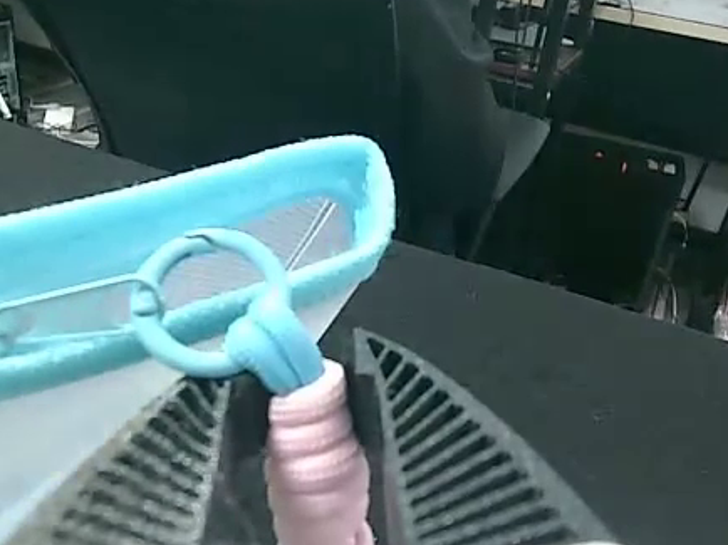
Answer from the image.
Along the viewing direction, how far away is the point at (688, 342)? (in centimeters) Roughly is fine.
41 cm
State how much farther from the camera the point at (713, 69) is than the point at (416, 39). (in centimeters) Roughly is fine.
79 cm
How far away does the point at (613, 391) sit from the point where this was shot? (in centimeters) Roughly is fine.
37 cm
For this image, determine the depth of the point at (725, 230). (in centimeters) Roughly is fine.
155 cm
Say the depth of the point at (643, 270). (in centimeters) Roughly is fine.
153 cm
